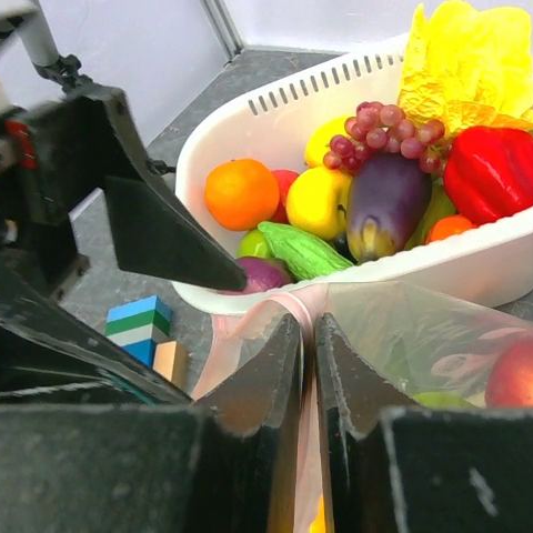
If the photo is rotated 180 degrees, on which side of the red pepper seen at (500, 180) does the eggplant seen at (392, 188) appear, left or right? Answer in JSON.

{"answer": "right"}

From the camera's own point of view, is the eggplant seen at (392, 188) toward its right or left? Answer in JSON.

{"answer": "right"}

